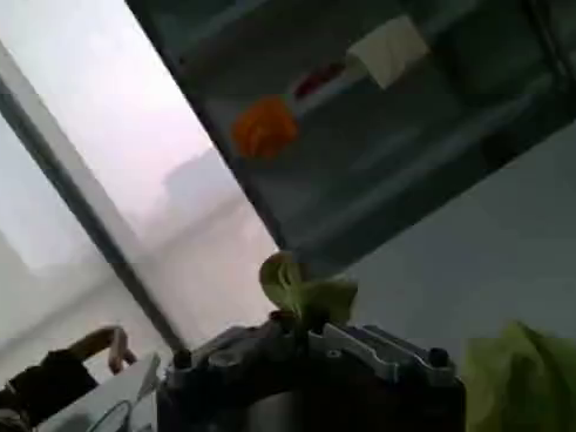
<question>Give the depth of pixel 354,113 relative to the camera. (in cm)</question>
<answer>152.4 cm</answer>
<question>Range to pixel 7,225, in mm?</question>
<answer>1674 mm</answer>
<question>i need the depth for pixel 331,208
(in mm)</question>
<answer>1345 mm</answer>
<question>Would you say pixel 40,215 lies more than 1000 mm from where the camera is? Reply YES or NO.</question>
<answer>YES</answer>
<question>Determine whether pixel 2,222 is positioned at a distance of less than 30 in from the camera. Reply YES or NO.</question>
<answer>NO</answer>
